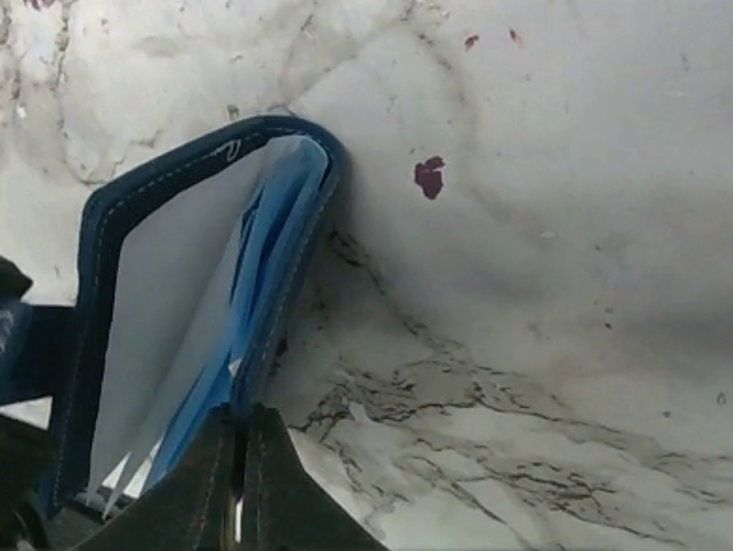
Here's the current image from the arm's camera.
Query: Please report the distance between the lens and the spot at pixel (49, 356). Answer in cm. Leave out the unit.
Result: 14.4
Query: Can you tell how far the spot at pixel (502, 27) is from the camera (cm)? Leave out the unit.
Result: 14.7
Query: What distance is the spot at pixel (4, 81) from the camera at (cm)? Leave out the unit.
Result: 25.9
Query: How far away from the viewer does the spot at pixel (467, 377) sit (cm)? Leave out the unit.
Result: 18.3
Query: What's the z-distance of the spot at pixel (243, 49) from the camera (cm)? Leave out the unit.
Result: 18.6
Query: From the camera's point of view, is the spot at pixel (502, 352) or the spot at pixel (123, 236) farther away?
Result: spot at pixel (502, 352)
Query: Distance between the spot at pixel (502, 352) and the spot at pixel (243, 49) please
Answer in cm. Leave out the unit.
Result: 9.8
